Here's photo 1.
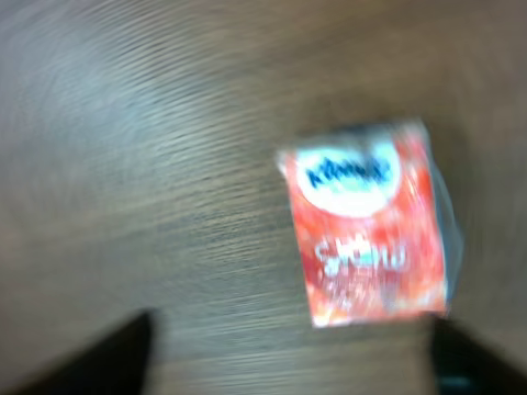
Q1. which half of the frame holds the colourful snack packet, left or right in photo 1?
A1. right

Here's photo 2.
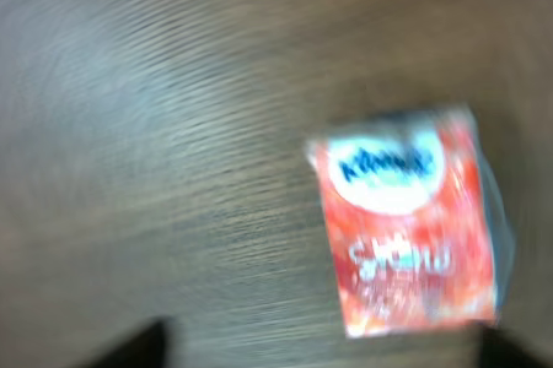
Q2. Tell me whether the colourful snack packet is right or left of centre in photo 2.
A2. right

